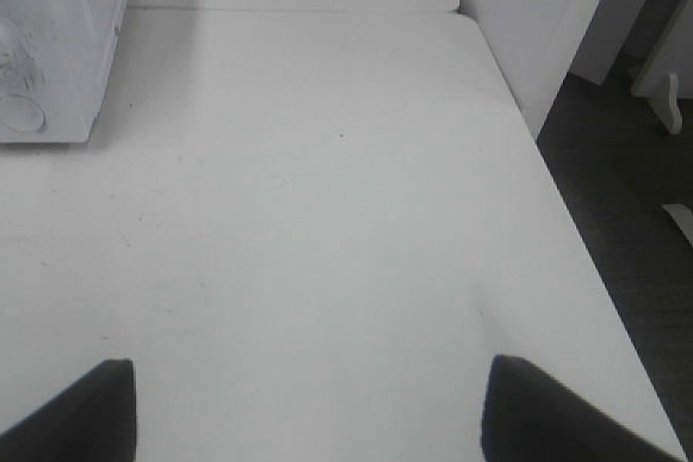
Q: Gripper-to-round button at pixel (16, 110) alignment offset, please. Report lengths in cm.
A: left: 22.4, up: 0.3
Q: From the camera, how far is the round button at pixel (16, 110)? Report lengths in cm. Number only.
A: 47.2
